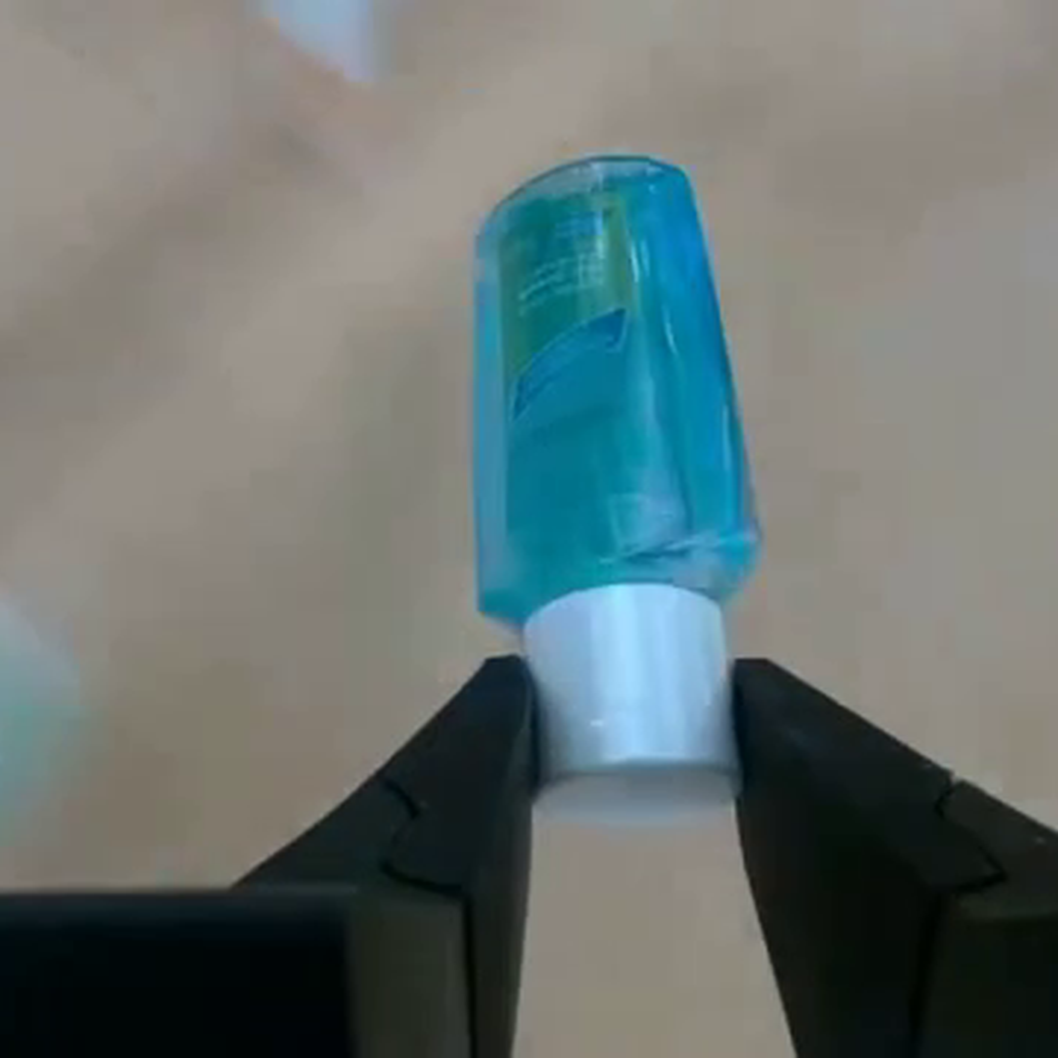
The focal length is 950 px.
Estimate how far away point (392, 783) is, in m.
0.07
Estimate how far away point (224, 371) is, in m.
0.18
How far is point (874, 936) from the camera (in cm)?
6.7
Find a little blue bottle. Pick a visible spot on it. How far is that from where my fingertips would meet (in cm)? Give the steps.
Where the fingertips would meet: pixel (628, 695), depth ≈ 10.9 cm
Little blue bottle: pixel (612, 501), depth ≈ 10.0 cm
Ahead = object depth - fingertip depth = 10.0 - 10.9 = -0.9 cm
Right of the fingertips ≈ -0.3 cm
Down from the fingertips ≈ -2.2 cm
Total distance = √(ahead² + right² + down²) = √((-0.9)² + (-0.3)² + (-2.2)²) = 2.4 cm
